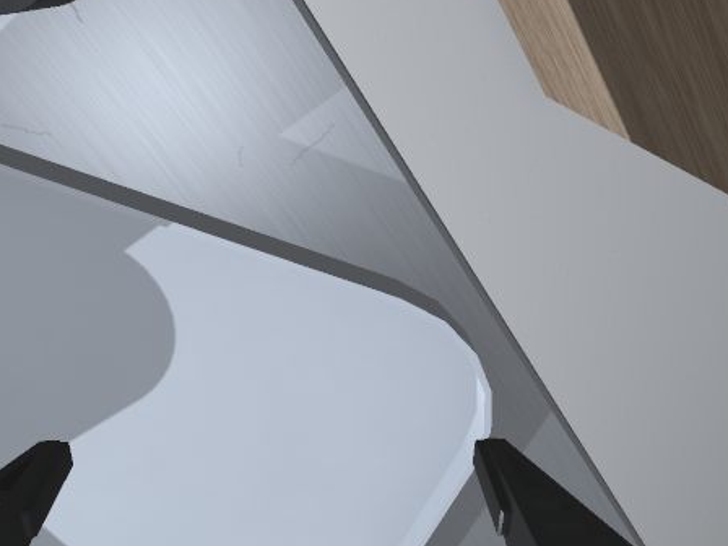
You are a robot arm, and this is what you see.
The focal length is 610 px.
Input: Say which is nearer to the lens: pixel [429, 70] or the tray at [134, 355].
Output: It looks like the tray at [134, 355] is nearer.
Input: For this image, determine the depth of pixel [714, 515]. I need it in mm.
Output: 1401 millimeters.
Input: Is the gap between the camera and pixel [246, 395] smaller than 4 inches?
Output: no
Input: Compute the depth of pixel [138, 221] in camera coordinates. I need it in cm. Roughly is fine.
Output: Approximately 19 centimeters.
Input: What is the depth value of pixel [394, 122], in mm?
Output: Roughly 952 millimeters.
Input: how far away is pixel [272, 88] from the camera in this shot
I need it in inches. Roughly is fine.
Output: 7 inches from the camera.
